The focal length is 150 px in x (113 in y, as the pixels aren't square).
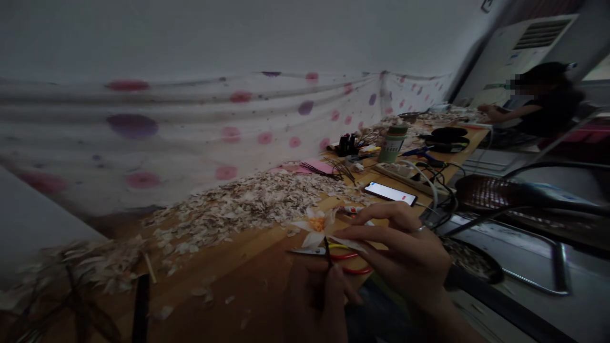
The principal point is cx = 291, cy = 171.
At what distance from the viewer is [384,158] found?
72.3 centimetres

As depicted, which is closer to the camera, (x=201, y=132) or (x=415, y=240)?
(x=415, y=240)

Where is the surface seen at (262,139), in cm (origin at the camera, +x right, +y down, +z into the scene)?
(-12.4, -18.6, 65.2)

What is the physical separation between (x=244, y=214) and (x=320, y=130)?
0.684m

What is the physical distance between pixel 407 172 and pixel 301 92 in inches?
24.09

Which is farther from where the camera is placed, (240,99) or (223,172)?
(223,172)

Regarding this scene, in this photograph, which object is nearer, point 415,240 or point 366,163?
point 415,240

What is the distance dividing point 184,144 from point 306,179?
0.460m

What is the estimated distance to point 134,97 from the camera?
373 millimetres

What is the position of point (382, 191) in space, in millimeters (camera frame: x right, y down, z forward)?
(325, 92, 533)

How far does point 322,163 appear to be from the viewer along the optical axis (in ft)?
2.551

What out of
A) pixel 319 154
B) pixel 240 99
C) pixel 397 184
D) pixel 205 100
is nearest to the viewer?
pixel 205 100

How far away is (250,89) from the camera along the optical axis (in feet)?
1.675

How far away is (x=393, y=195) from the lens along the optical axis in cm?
51.1

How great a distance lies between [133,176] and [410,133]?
5.147 ft

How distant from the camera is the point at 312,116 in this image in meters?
0.753

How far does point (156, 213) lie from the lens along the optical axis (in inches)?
20.98

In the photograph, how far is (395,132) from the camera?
0.653 m

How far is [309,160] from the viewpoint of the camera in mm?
822

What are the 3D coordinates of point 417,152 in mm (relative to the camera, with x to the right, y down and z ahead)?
(611, -127, 730)

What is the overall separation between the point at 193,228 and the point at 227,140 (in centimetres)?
40.5

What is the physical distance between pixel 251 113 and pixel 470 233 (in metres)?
1.735

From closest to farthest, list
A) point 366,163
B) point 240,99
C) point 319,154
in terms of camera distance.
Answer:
point 240,99 < point 366,163 < point 319,154
